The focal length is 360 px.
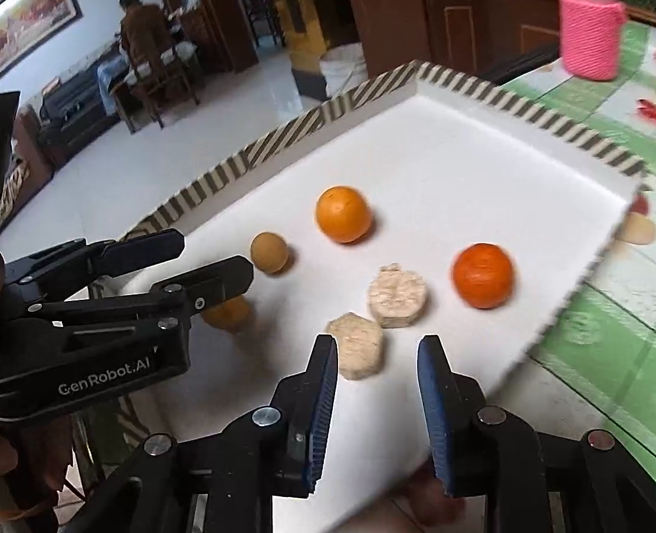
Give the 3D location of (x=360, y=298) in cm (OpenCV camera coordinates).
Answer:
(1.8, 1.8, 19.6)

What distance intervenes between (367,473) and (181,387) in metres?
0.11

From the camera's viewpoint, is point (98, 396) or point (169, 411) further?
point (169, 411)

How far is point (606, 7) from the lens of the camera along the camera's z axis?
0.22 meters

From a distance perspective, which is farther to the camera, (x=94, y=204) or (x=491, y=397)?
(x=94, y=204)

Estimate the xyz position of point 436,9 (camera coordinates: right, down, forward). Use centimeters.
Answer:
(37.3, -95.7, 105.9)

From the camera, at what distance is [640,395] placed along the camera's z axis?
0.12 m

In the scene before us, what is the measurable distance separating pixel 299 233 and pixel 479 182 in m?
0.13

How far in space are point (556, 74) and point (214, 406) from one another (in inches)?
18.56

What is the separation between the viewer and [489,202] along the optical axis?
21.6 cm

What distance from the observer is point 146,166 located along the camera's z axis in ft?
7.55

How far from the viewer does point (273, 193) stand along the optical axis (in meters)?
0.27

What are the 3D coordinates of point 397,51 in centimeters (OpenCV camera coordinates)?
(27.1, -90.7, 132.4)

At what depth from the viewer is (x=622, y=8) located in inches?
8.63

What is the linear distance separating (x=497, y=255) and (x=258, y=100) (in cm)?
267.7

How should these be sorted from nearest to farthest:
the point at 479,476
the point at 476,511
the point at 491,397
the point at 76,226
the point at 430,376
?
the point at 479,476, the point at 430,376, the point at 476,511, the point at 491,397, the point at 76,226

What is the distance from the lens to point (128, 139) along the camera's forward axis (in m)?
2.88

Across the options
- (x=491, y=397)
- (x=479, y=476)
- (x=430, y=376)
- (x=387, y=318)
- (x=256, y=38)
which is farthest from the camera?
(x=256, y=38)

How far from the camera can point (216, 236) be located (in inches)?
9.94

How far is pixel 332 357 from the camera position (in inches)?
4.45

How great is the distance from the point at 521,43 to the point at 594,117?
1097mm

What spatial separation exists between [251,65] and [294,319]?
12.306ft
